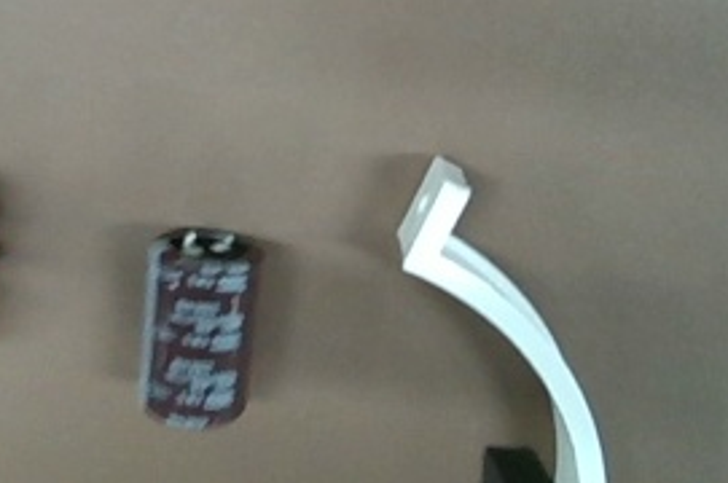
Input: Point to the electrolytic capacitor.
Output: (208,331)
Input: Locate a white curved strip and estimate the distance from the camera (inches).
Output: (533,355), 10.5 inches
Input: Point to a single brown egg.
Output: I can't spot any single brown egg.
